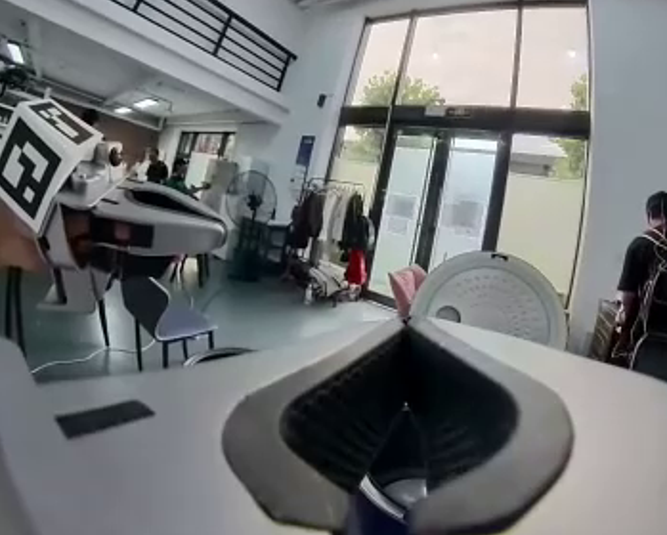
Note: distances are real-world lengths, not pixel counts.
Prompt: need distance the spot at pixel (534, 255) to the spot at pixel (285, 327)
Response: My estimate is 2.61 m.

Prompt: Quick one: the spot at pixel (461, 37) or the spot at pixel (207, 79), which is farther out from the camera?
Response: The spot at pixel (207, 79), I'd say.

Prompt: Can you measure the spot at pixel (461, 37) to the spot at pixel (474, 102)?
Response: About 1.10 m, straight-line.

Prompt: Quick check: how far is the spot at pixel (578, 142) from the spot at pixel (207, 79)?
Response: Approximately 4.78 m.

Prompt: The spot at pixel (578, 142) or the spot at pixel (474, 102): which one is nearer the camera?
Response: The spot at pixel (578, 142), it seems.

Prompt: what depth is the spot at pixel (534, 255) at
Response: Its depth is about 2.62 m.

